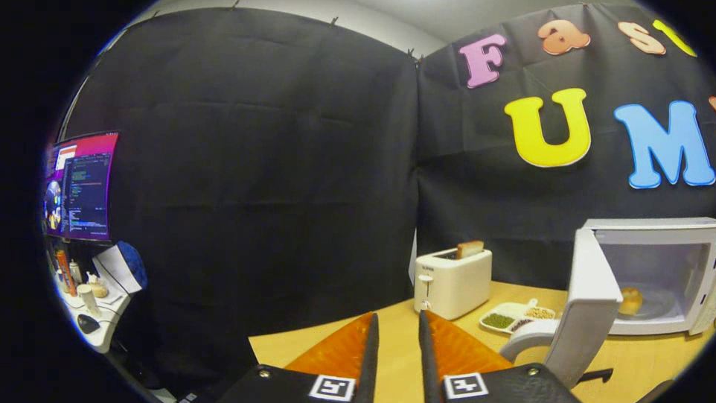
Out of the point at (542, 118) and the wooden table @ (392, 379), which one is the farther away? the point at (542, 118)
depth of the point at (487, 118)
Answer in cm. around 77.5 centimetres
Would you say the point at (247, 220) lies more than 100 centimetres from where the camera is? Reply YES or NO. NO
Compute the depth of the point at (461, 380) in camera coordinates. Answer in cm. around 5.6 centimetres
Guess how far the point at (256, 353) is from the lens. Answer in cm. around 33.0 centimetres
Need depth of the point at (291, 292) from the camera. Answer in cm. around 73.8 centimetres
